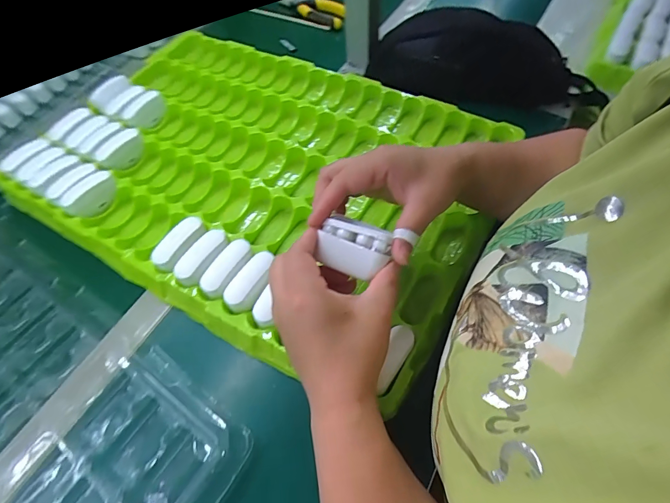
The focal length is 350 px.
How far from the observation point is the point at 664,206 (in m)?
0.193

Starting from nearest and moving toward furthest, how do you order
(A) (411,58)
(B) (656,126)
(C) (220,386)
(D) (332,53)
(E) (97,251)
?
(B) (656,126)
(C) (220,386)
(E) (97,251)
(A) (411,58)
(D) (332,53)

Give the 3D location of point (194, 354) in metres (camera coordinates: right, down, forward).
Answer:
(-0.139, 0.102, 0.349)

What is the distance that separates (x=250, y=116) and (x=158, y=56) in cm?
18.9

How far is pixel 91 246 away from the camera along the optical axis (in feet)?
1.340

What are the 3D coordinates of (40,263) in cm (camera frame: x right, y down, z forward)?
(-33.6, 1.4, 40.9)

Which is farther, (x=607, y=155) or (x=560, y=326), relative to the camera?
(x=607, y=155)

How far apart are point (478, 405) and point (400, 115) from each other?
0.405 m

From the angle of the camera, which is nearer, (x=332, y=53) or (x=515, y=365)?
(x=515, y=365)

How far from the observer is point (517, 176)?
1.120ft

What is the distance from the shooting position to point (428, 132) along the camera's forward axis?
1.599ft

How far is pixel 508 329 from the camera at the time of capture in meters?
0.241

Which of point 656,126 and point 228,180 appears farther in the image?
point 228,180

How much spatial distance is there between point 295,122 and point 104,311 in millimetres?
331

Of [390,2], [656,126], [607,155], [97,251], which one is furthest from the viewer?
[390,2]

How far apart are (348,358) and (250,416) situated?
13.3cm

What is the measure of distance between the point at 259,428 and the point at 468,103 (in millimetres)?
457

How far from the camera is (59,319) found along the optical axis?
358 mm

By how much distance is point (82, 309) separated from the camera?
377 millimetres

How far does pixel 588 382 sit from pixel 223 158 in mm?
437

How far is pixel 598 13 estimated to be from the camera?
1.953 ft

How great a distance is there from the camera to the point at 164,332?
0.355 meters

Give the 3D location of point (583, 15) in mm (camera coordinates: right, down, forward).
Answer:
(411, -388, 594)
